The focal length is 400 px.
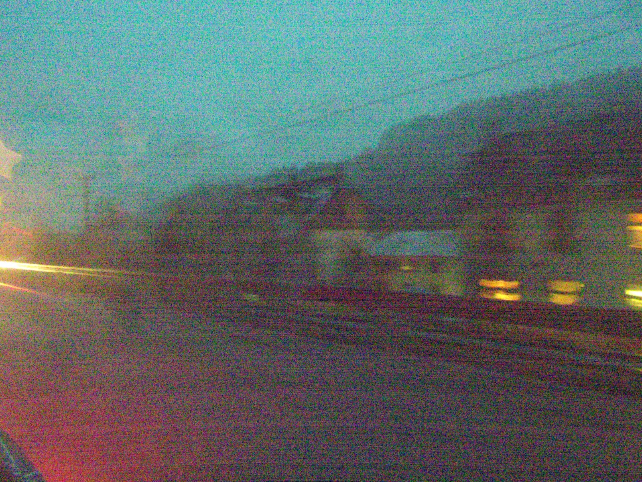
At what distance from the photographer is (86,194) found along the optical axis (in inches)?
1029

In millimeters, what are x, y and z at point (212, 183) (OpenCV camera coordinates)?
(-9711, -4954, 35508)

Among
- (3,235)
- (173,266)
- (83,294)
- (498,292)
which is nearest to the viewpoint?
(83,294)

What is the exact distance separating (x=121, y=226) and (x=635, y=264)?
43304 mm

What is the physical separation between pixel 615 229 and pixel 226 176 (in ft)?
93.0

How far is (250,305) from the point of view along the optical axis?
25182 millimetres

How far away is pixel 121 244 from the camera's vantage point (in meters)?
41.8

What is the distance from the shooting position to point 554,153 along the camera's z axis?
2043cm

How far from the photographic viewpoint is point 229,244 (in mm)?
40324

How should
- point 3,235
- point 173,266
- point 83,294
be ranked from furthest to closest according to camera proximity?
point 3,235, point 173,266, point 83,294

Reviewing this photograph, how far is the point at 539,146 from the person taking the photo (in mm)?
23183

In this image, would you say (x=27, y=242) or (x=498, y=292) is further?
(x=27, y=242)

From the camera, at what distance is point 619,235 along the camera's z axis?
61.1 ft

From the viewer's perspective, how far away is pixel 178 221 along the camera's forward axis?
33.3m

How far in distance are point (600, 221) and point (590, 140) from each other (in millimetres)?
4948

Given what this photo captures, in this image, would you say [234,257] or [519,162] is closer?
[519,162]

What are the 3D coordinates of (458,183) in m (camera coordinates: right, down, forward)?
(8.29, -3.36, 24.24)

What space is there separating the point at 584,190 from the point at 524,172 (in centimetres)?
340

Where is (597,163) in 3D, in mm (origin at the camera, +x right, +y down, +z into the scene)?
(13519, -3692, 19756)

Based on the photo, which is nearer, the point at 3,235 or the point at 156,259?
the point at 156,259

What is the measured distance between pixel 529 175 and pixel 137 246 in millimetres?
33514

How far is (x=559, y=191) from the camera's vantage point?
1979 cm

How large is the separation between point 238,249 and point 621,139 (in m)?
27.2
